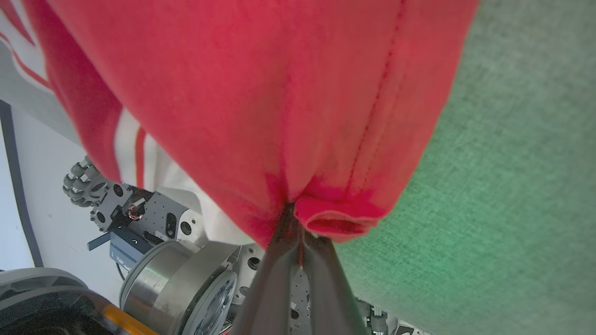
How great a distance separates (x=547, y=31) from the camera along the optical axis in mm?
46
